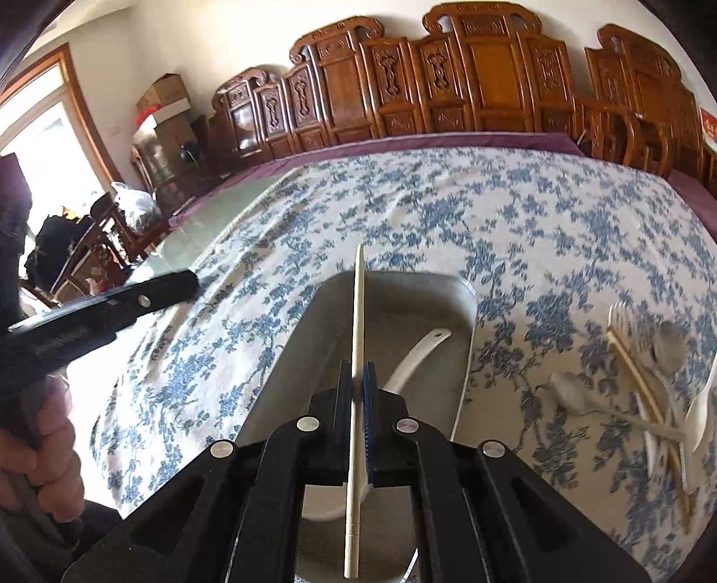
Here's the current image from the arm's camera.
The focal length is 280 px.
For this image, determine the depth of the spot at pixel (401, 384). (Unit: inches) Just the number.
7.5

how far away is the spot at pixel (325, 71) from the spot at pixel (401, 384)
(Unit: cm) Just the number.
146.2

